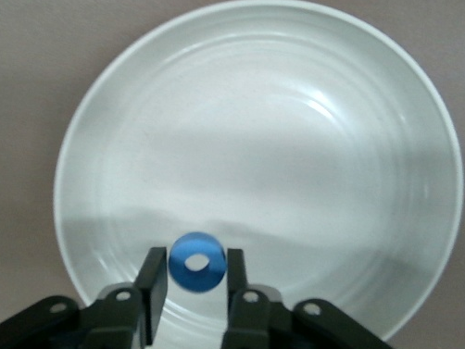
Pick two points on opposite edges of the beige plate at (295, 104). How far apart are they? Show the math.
Physical span: about 19.2 cm
Opposite edges: (65, 136), (463, 184)
Span in the image = sqrt((463 - 65)^2 + (184 - 136)^2) = 401 px
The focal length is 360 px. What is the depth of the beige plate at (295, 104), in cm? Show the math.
Depth = focal length * physical span / span in the image = 360 * 19.2 / 401 = 17.2 cm
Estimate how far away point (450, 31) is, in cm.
18.6
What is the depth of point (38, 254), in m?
0.198
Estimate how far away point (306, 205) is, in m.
0.194
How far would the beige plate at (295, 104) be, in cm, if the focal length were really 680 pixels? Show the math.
Depth = focal length * physical span / span in the image = 680 * 19.2 / 401 = 32.6 cm
